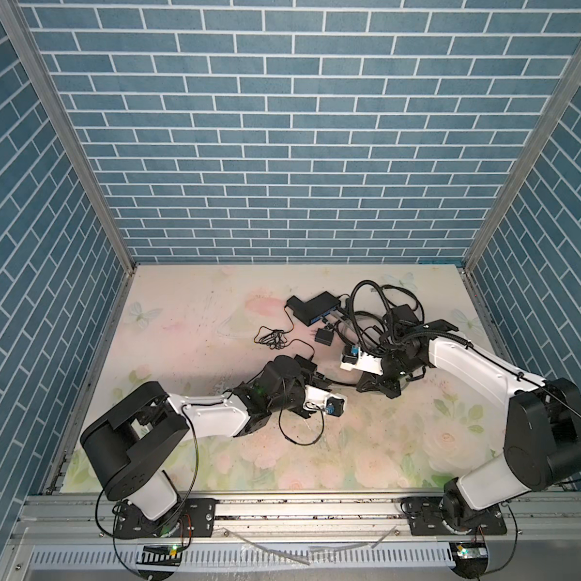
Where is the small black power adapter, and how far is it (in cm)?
(324, 336), 103.7 cm
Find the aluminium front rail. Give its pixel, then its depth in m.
(322, 520), 0.765 m
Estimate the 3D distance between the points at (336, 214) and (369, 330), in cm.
48.2
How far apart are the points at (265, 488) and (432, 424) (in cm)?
43.7
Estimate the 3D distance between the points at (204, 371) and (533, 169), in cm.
105.4
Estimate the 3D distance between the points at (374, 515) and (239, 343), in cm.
53.9
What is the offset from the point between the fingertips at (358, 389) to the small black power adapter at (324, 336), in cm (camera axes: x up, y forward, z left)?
10.5, 18.5, 6.1
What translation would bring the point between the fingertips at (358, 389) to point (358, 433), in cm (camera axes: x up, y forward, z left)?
-11.5, 2.5, -0.5
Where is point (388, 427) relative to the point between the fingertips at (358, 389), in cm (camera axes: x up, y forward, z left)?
-10.3, 2.8, -8.0
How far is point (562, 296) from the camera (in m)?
0.856
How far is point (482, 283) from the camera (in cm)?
121.5
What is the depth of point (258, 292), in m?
1.163
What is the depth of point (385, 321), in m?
0.780
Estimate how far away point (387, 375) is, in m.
0.767
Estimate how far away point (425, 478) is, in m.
0.810
